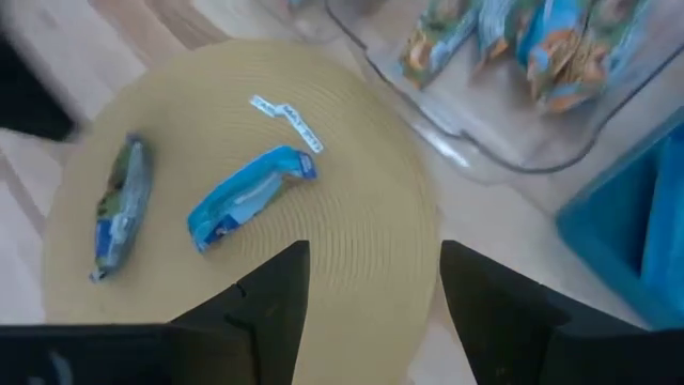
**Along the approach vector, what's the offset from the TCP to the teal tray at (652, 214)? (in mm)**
Around 113 millimeters to go.

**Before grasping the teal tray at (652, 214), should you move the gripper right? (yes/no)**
Yes.

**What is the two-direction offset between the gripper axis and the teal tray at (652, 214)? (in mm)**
Move the gripper 194 millimeters right and 36 millimeters down.

